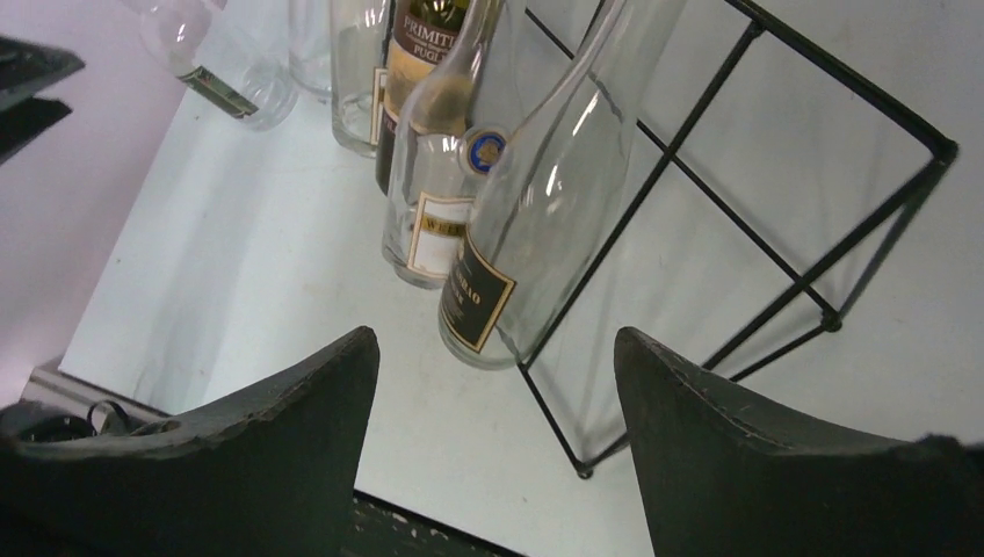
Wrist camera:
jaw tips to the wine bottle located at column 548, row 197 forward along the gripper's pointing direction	0.125 m
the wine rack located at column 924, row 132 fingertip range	0.150 m
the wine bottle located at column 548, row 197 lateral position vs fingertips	right 0.029 m
